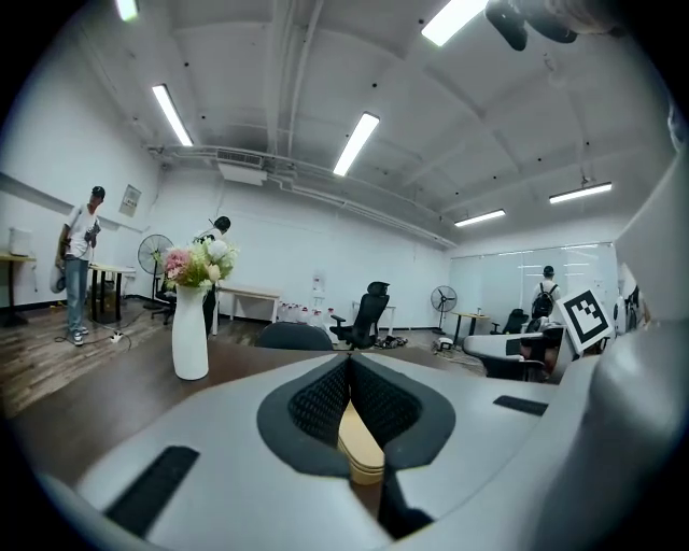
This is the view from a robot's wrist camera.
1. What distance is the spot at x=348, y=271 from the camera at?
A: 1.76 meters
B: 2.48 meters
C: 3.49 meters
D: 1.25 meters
C
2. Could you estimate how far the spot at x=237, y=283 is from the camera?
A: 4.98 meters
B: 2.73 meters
B
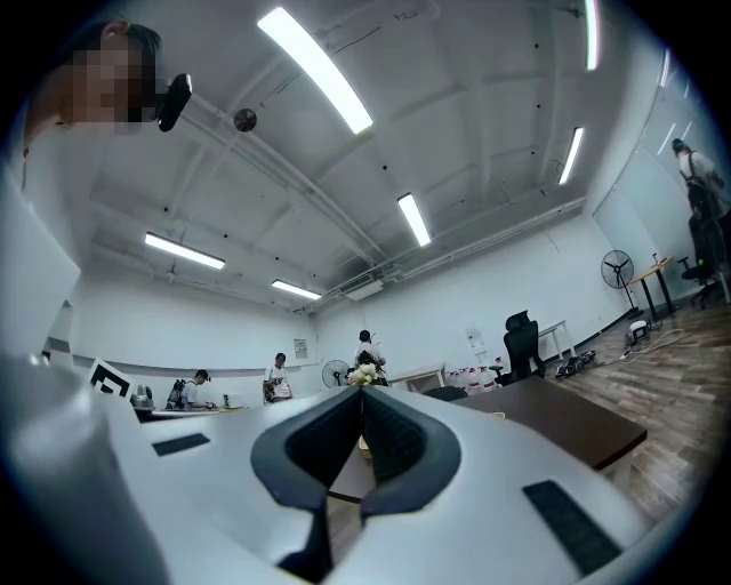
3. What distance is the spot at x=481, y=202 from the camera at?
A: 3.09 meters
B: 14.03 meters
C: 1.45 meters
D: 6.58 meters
A
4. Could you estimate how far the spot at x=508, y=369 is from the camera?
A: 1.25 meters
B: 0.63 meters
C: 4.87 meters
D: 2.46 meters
D
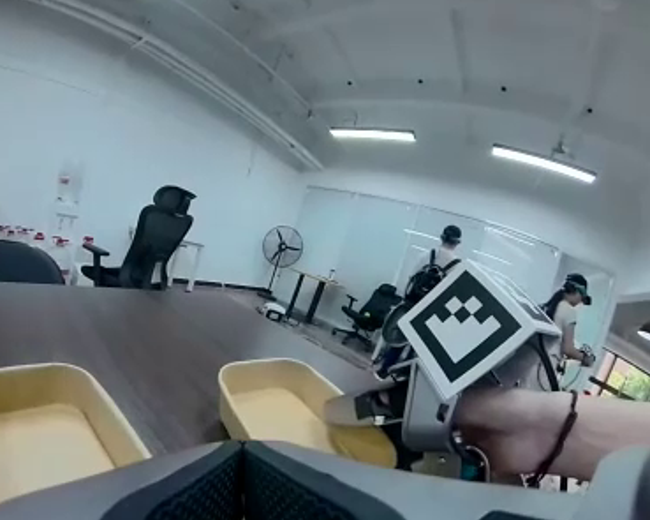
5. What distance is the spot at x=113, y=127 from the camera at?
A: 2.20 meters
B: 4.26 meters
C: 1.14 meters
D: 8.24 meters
A
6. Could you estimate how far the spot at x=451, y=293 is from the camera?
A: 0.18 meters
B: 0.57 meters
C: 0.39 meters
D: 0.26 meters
A
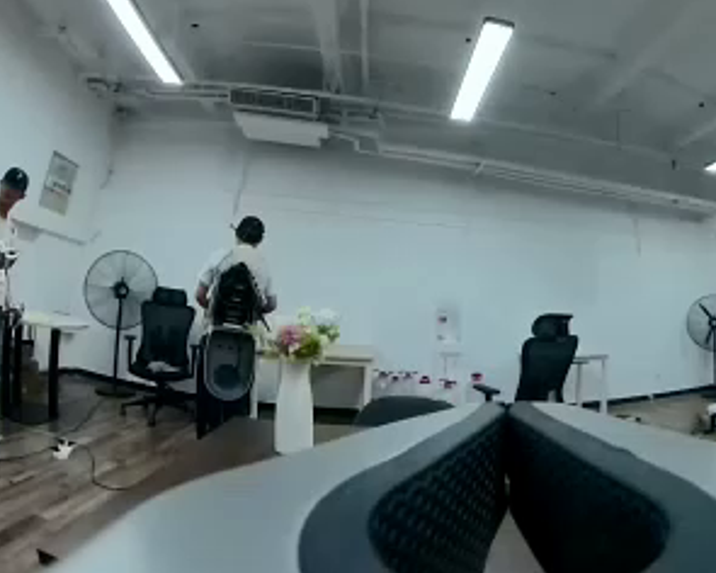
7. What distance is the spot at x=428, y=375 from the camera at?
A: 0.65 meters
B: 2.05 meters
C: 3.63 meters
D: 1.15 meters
C
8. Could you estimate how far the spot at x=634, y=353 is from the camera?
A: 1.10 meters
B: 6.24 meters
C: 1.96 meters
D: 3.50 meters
D
